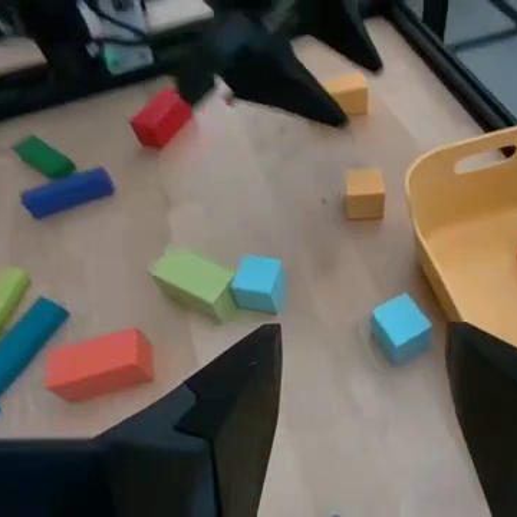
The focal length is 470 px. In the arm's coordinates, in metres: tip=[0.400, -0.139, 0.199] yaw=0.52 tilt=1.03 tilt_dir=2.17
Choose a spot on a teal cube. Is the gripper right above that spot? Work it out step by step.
Teal cube: at (401, 326)
Spot straight below the gripper: (381, 509)
Offset right in the image: about 0.021 m
Offset up in the image: about 0.099 m
Image right, in the arm's axes = (cos(yaw), sin(yaw)) = (cos(0.52), sin(0.52)) = (0.868, 0.497)
Image up, in the arm's axes = (-sin(yaw), cos(yaw)) = (-0.497, 0.868)
Move = offset right * image right + offset up * image up = 0.021 * (0.868, 0.497) + 0.099 * (-0.497, 0.868) = (-0.031, 0.096) m
New position = tip + move = (0.400, -0.139) + (-0.031, 0.096) = (0.369, -0.043) m
Length of the move = sqrt((-0.031)^2 + 0.096^2) = 0.101 m
Lined up (within 0.02 m)? 0.101 >= 0.02, so no
